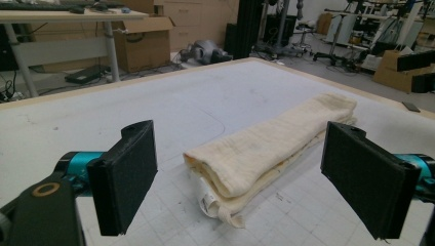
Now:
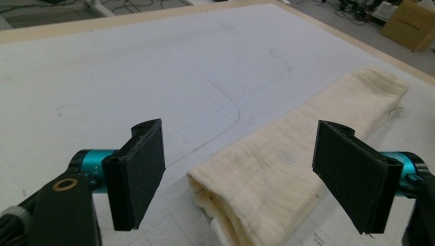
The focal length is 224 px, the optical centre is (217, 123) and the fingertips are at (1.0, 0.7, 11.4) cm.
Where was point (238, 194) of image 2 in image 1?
[219, 165]
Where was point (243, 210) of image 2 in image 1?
[221, 172]
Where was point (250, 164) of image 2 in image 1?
[228, 151]
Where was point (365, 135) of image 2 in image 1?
[318, 134]
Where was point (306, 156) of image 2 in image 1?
[269, 145]
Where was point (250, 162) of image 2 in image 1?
[228, 150]
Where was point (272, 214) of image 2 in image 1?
[241, 176]
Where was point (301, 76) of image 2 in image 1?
[274, 104]
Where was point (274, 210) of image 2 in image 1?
[243, 174]
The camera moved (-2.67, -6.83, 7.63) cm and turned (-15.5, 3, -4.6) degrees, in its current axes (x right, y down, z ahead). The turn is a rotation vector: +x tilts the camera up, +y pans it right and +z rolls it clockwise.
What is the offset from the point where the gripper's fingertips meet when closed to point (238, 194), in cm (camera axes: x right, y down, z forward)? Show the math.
Match in image 1: (219, 165)
Lens distortion: small
Corrected for the turn = (219, 165) rotated by (15.5, -3, 4.6) degrees = (206, 103)
Parallax in y = 103 - 194 = -91 px
Pixels from centre = 103 - 123 = -20 px
Depth = (focal length · move down - pixels from centre · move ahead) / parallax = (224 · (-6.83) - (-20) · 7.63) / (-91) = (-1529.92 - (-152.6)) / (-91) = -1377.32 / (-91) = 15.1 cm
Right of the camera = (x - centre x) · depth / focal length = (238 - 217) · 15.1 / 224 = 1.4 cm
Down from the camera = (y - centre y) · depth / focal length = (194 - 123) · 15.1 / 224 = 4.8 cm
From the fingertips = (right, down, depth) - fingertips = (1.4, 4.8, 15.1) - (1.0, 0.7, 11.4) = (0.4, 4.1, 3.7) cm
Would the fingertips close on that exact spot? no
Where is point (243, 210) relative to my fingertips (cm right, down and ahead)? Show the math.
Match in image 1: (221, 172)
Lens distortion: small
Corrected for the turn = (221, 172) rotated by (15.5, -3, 4.6) degrees = (208, 110)
Parallax in y = 110 - 210 = -100 px
Pixels from centre = 110 - 123 = -13 px
Depth = (focal length · move down - pixels from centre · move ahead) / parallax = (224 · (-6.83) - (-13) · 7.63) / (-100) = (-1529.92 - (-99.19)) / (-100) = -1430.73 / (-100) = 14.3 cm
Right of the camera = (x - centre x) · depth / focal length = (243 - 217) · 14.3 / 224 = 1.7 cm
Down from the camera = (y - centre y) · depth / focal length = (210 - 123) · 14.3 / 224 = 5.6 cm
From the fingertips = (right, down, depth) - fingertips = (1.7, 5.6, 14.3) - (1.0, 0.7, 11.4) = (0.7, 4.9, 2.9) cm
Would the fingertips close on that exact spot? no
